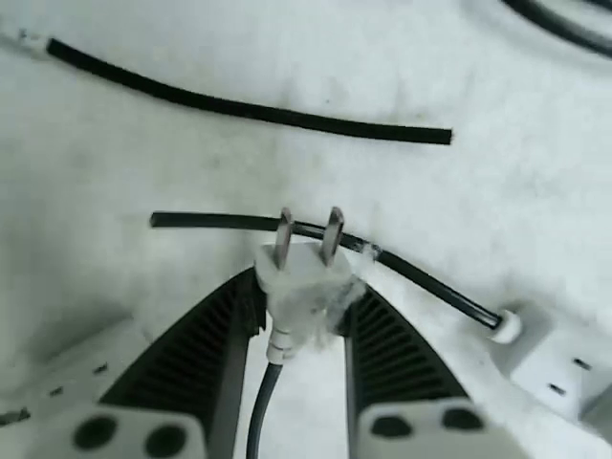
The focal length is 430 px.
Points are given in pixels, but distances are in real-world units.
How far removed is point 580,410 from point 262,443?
121 mm

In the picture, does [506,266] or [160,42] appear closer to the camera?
[160,42]

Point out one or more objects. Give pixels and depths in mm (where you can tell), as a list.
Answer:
- white two-prong plug (301, 273): 120 mm
- thin black cable (421, 277)
- white outlet socket (555, 359): 144 mm

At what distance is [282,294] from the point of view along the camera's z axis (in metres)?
0.118

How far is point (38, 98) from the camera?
0.137 m

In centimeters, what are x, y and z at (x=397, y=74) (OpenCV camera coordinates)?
(2.5, -4.7, 13.1)

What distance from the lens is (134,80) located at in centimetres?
13.3

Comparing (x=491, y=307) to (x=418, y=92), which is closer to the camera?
(x=418, y=92)

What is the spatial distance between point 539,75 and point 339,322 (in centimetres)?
9.4

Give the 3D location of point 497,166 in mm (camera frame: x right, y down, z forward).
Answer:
(59, -20, 139)

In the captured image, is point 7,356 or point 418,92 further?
point 7,356

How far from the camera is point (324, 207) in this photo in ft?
0.479

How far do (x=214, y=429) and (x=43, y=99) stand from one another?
118 millimetres

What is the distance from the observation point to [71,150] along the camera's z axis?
0.142 m

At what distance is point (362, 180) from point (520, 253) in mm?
61

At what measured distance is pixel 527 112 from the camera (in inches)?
5.24

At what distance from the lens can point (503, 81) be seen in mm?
130

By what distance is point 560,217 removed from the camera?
0.473 ft
